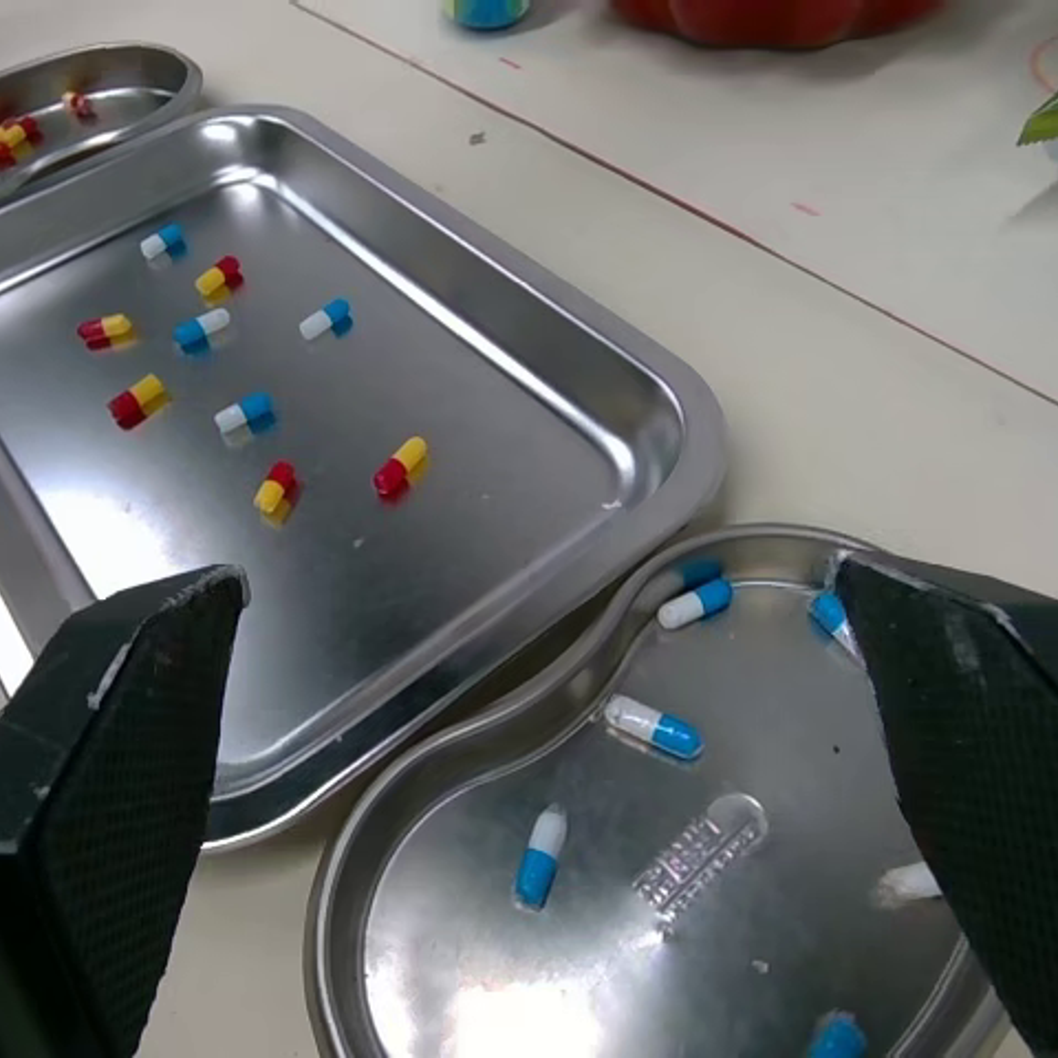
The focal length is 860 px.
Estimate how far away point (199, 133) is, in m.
0.38
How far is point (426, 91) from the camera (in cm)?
42.9
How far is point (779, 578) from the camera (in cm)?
22.9
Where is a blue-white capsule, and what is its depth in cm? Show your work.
Position in the image: (657, 728)
Edges: (606, 704), (702, 749)
Apparent size = sqrt((702 - 606)^2 + (749 - 704)^2) = 106 px
Physical size ≈ 2.5 cm
Distance from the camera = focal length * physical size / apparent size = 860 * 2.5 / 106 = 20.3 cm
